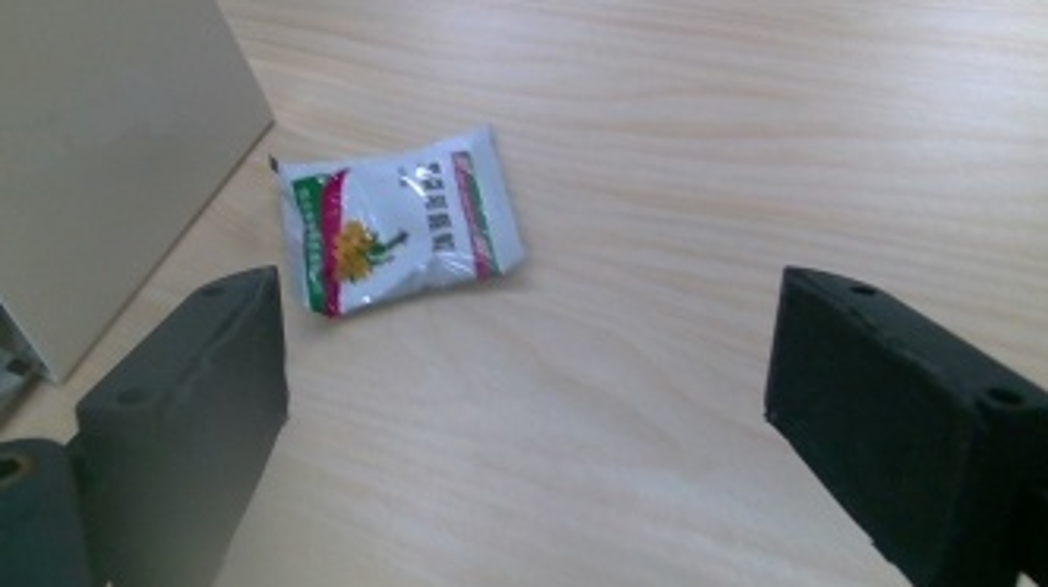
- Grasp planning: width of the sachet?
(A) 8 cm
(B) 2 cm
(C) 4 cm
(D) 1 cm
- (A)
